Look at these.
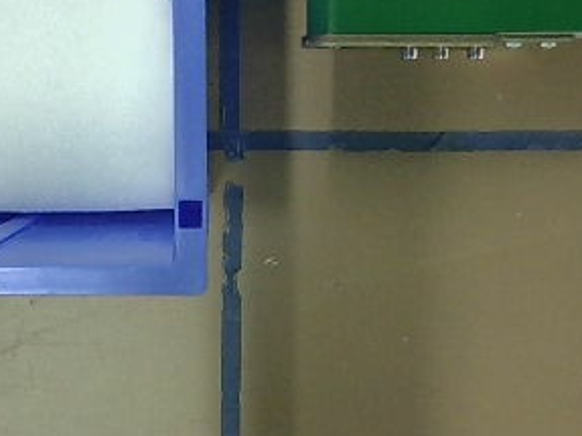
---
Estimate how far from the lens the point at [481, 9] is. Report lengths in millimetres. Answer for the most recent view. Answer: Approx. 402 mm.
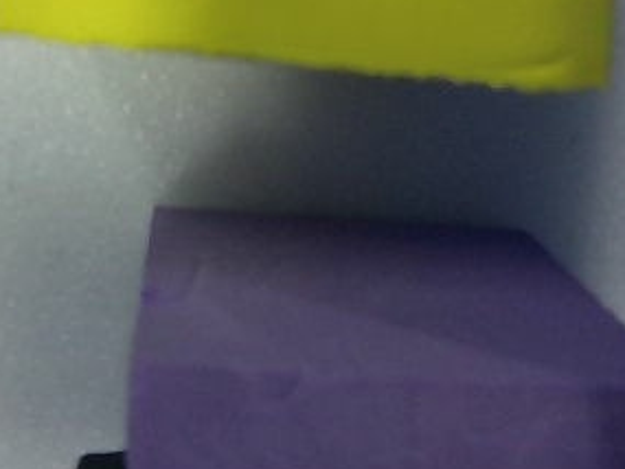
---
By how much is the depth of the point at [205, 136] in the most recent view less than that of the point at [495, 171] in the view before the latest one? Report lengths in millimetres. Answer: 324 mm.
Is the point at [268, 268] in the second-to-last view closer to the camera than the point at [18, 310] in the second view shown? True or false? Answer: False.
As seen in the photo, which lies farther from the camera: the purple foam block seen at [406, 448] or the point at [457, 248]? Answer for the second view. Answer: The point at [457, 248].
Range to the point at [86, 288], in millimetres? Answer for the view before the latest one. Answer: Approx. 335 mm.
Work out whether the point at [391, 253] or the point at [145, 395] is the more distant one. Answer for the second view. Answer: The point at [391, 253].
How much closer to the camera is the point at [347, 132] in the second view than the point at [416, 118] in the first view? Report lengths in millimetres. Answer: 316 mm.
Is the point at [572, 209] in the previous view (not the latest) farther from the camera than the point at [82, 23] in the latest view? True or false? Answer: True.
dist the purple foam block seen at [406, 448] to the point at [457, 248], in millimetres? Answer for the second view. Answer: Approx. 53 mm.
